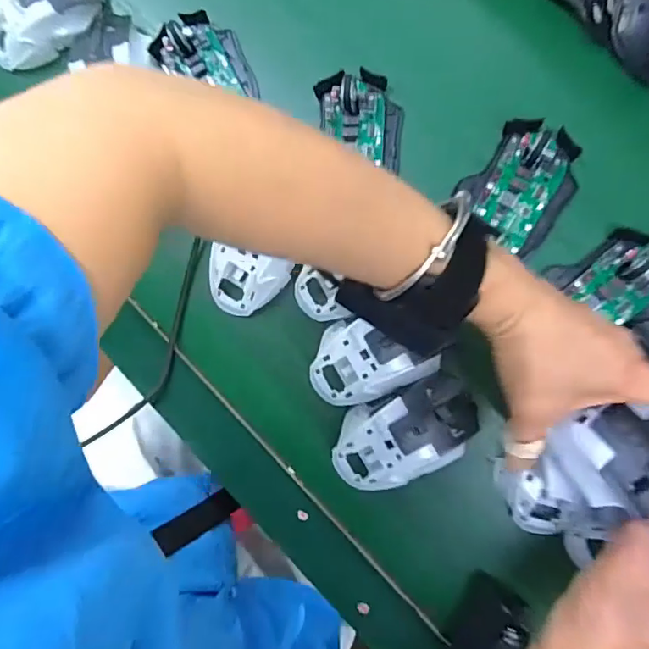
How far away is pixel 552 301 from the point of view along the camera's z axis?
0.287 m

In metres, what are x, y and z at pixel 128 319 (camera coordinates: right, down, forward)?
(-0.169, -0.004, 0.448)

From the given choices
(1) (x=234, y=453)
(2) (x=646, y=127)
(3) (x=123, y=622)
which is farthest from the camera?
(1) (x=234, y=453)

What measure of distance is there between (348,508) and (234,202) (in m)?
0.294

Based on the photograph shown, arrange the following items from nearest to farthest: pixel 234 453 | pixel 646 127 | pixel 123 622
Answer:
pixel 123 622 → pixel 646 127 → pixel 234 453

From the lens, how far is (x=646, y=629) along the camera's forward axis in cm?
29.8

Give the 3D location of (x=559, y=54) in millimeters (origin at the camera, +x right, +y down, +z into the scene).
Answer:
(173, -198, 383)

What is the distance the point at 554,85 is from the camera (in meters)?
0.385

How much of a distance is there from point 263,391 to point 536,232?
249 millimetres

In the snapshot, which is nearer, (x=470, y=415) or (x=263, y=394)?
(x=470, y=415)

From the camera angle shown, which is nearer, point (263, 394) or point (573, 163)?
point (573, 163)

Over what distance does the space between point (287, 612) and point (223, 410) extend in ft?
0.589

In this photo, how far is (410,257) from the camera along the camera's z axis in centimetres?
24.3

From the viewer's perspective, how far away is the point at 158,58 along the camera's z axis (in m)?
0.436

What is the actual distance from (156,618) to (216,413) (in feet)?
0.983

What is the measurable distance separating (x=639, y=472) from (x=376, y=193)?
21.6 centimetres

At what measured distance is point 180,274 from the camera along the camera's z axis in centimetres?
43.9

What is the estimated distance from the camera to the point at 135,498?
16.84 inches

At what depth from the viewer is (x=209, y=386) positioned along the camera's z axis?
1.464 ft

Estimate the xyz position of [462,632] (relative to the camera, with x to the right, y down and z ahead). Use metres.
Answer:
(0.104, 0.232, 0.392)

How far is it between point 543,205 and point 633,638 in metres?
0.281

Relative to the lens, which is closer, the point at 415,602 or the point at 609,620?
the point at 609,620

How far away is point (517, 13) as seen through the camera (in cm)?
39.8
